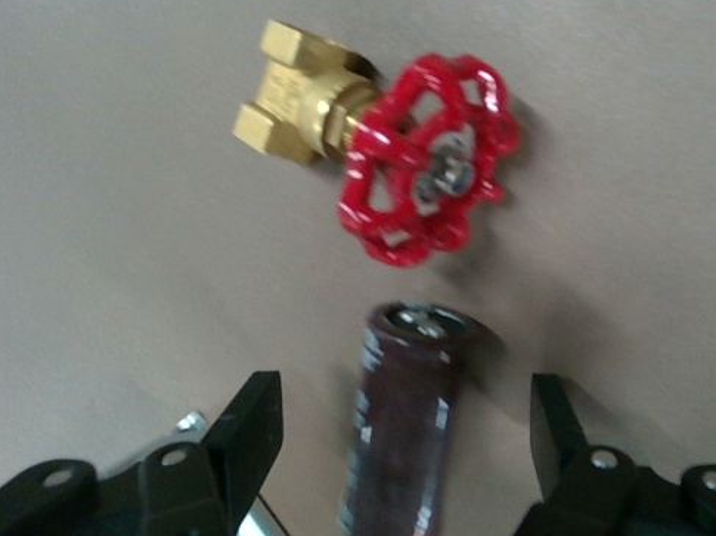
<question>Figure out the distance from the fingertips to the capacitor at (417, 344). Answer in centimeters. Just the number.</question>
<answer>4.0</answer>
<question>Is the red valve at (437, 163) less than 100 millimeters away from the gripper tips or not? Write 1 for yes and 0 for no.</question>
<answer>1</answer>
